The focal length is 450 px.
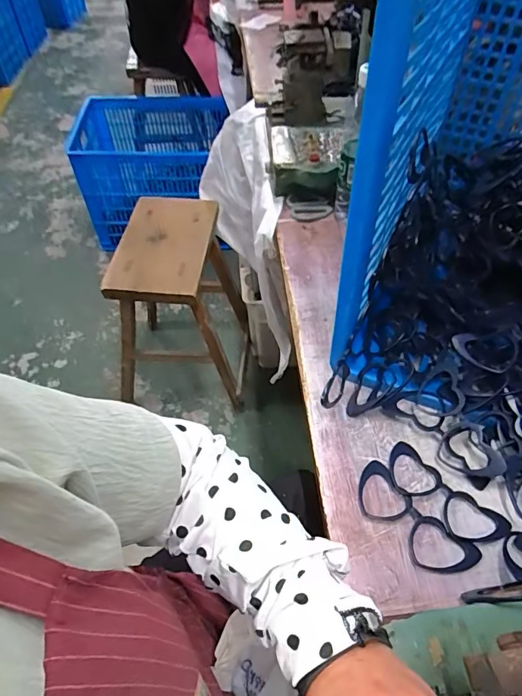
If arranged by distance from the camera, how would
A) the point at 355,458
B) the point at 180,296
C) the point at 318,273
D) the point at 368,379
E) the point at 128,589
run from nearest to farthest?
the point at 128,589 < the point at 355,458 < the point at 368,379 < the point at 318,273 < the point at 180,296

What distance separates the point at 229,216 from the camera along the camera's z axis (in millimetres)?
1372

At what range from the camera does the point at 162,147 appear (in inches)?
89.50

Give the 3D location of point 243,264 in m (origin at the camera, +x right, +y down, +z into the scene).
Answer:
(-0.046, -0.237, 1.424)

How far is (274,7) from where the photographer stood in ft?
5.64

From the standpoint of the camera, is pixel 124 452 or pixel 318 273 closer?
pixel 124 452

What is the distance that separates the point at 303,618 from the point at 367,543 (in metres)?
0.20

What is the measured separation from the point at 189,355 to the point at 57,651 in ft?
3.70

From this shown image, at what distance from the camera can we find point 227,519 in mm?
310

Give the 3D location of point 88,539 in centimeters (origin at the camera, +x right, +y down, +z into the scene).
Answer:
(-9.0, 10.1, 23.3)

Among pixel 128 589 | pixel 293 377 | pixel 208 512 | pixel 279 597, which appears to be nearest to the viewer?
pixel 128 589

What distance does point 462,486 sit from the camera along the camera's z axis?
0.48 m

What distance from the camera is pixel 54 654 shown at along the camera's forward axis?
0.19 metres

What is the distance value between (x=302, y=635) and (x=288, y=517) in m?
0.08

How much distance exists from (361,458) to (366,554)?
4.49 inches

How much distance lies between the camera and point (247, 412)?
1.52 metres

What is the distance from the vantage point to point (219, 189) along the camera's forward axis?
4.404 feet

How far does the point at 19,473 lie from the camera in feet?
0.64

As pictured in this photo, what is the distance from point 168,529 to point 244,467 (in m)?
0.07

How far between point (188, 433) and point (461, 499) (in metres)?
0.32

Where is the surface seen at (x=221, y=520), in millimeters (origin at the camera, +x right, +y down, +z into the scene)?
(-27, 123, 309)

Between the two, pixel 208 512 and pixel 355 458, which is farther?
pixel 355 458
